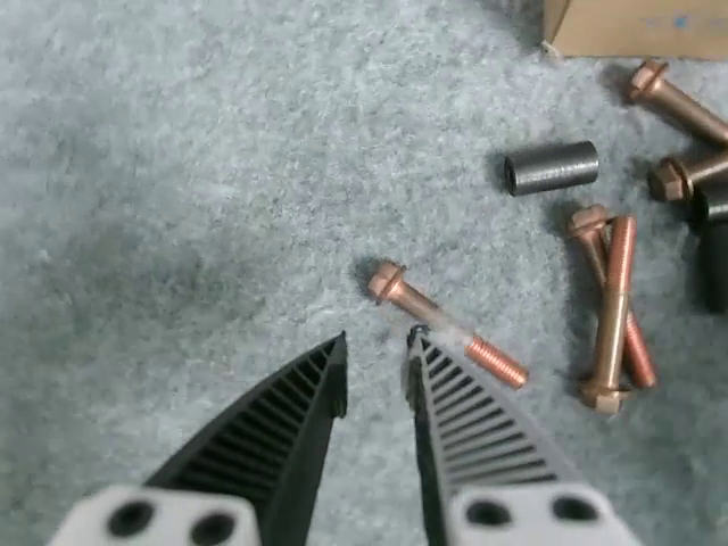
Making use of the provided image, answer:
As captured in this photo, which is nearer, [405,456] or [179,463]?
[179,463]

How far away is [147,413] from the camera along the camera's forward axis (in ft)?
0.718

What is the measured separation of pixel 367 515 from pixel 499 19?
0.736ft

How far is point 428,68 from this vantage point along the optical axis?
0.235 metres

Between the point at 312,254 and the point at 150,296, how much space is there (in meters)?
0.074

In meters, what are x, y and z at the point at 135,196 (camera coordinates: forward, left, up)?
(0.236, 0.104, 0.035)

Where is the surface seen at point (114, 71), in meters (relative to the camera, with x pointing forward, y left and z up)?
(0.248, 0.120, 0.097)

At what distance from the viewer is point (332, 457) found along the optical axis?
21.1cm

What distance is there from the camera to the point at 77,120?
24.5cm

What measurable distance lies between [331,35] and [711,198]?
0.582 ft

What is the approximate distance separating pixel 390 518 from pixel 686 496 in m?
0.115

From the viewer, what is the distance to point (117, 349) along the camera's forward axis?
0.736 feet

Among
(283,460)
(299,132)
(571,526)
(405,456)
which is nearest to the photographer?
(571,526)

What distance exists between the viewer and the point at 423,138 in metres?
0.230

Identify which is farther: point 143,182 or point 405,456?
point 143,182

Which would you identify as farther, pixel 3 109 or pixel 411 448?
pixel 3 109

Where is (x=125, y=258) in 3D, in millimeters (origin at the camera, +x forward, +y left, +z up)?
(231, 107, 6)

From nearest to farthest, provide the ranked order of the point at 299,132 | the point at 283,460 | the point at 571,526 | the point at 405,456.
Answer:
the point at 571,526
the point at 283,460
the point at 405,456
the point at 299,132

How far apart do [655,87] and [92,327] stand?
262 mm

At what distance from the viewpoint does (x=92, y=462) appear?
21.7 centimetres

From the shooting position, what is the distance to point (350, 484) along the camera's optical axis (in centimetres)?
20.9

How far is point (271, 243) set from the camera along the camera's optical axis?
22.7 centimetres

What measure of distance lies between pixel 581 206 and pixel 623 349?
0.062m
